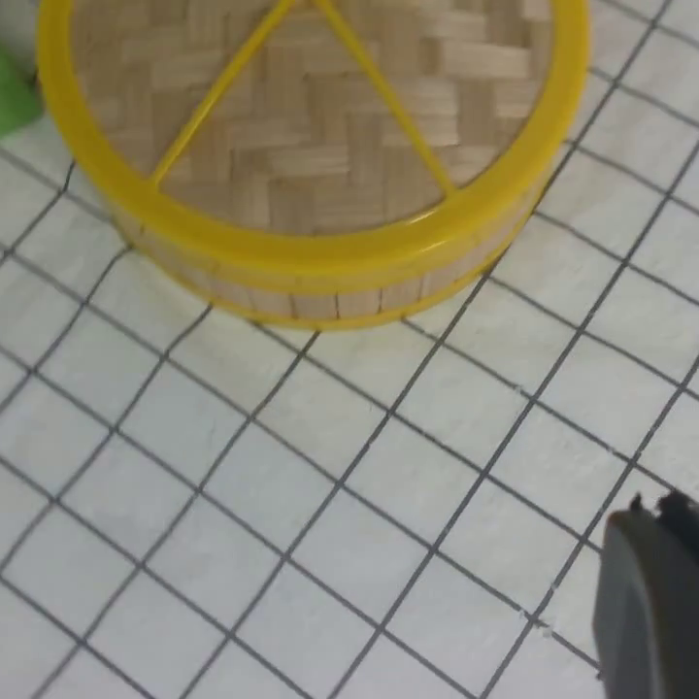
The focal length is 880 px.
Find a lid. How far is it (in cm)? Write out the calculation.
Position in the image: (314, 108)
Endpoints: (79, 165), (553, 165)
Size in the image = 553 - 79 = 474 px
Physical size ≈ 18.5 cm
Depth = focal length · physical size / size in the image = 880 · 18.5 / 474 = 34.3 cm
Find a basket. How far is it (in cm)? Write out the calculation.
Position in the image: (304, 295)
Endpoints: (78, 165), (554, 165)
Size in the image = 554 - 78 = 476 px
Physical size ≈ 18.6 cm
Depth = focal length · physical size / size in the image = 880 · 18.6 / 476 = 34.4 cm
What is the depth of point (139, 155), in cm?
34.3
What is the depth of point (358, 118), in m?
0.334
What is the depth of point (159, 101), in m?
0.344
